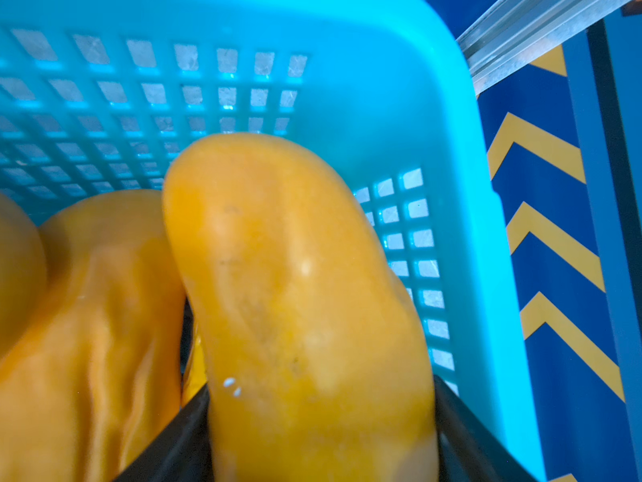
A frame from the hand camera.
Operator: Find the depth of the spot at pixel column 608, row 109.
Robot: 0.196 meters.
Operator: Find the depth of the blue basket at column 470, row 167.
Robot: 0.087 meters.
Operator: Find the depth of the mango at column 291, row 271.
Robot: 0.060 meters.
Operator: Find the depth of the spot at pixel column 490, row 135.
Robot: 0.279 meters.
Operator: Find the depth of the spot at pixel column 343, row 285.
Robot: 0.062 meters.
Operator: Find the depth of the spot at pixel column 70, row 396.
Robot: 0.080 meters.
